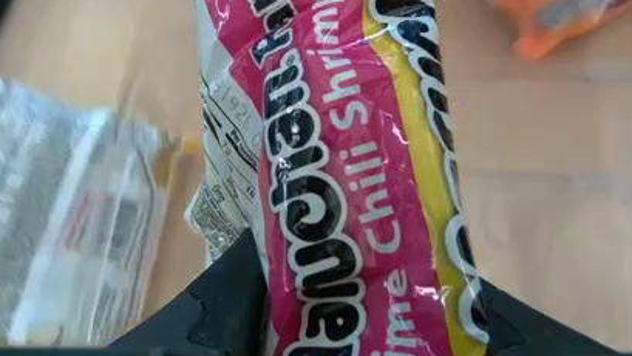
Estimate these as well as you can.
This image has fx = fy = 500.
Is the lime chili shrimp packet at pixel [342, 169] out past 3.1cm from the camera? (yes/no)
yes
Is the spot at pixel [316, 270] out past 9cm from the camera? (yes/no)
no
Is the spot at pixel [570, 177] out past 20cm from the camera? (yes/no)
yes
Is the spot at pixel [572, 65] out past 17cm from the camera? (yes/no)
yes
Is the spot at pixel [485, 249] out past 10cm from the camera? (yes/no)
yes
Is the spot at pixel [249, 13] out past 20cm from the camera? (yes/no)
no
